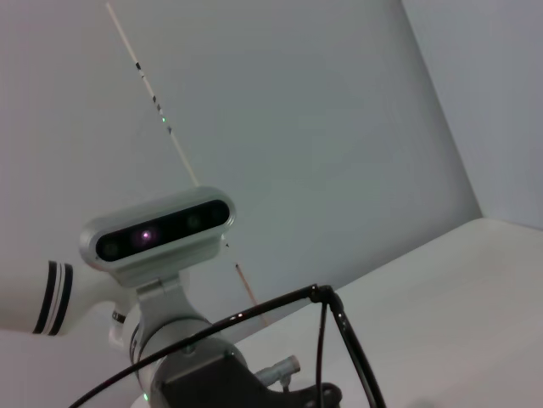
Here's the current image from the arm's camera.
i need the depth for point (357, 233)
79.4 cm

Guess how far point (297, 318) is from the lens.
77.6 cm

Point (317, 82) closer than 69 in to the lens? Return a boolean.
true

